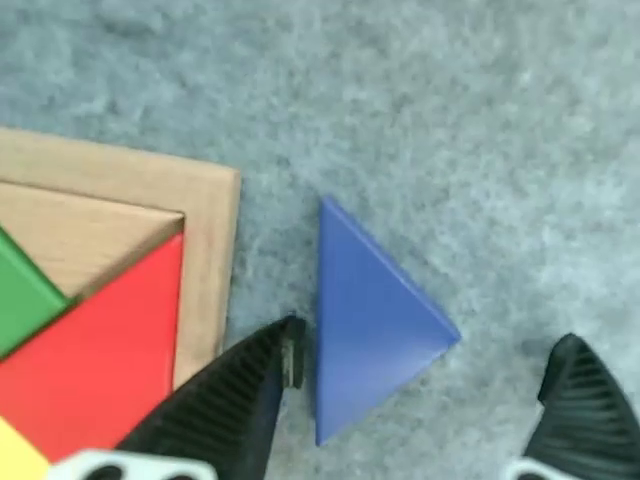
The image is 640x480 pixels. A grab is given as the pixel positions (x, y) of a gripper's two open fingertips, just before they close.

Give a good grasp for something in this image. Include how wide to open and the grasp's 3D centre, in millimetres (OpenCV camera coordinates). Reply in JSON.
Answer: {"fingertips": [[271, 318], [499, 323]], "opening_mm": 56, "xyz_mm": [13, 20, 112]}

